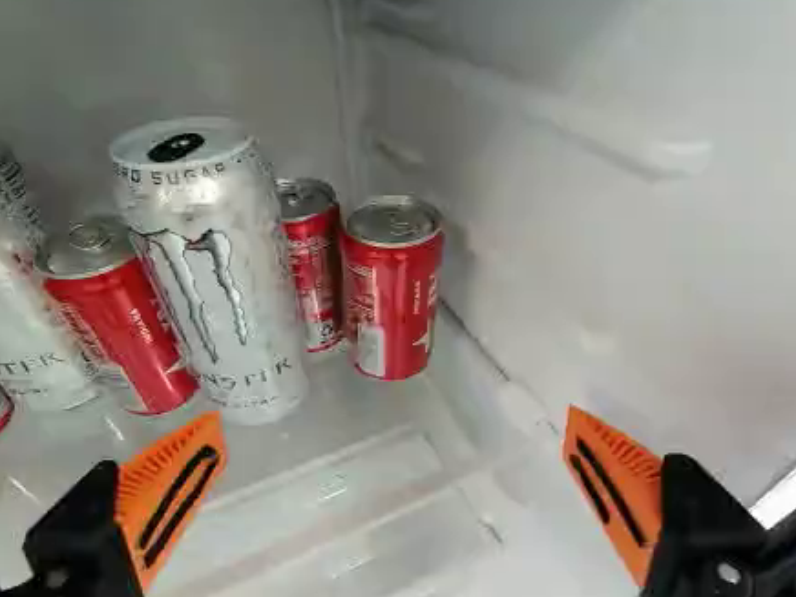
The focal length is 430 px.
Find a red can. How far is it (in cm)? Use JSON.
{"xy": [395, 236], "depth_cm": 22.5}
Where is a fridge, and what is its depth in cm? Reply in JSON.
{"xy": [665, 90], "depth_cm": 14.3}
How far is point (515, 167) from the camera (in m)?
0.219
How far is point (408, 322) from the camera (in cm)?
25.1
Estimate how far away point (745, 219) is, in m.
0.134
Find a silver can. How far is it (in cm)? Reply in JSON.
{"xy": [196, 185], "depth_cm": 16.5}
